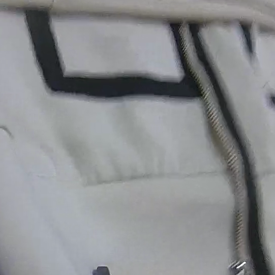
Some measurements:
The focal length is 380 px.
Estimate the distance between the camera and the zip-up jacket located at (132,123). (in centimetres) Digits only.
22.0
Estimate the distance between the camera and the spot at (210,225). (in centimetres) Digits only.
22.3
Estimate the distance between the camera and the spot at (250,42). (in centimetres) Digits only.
30.8
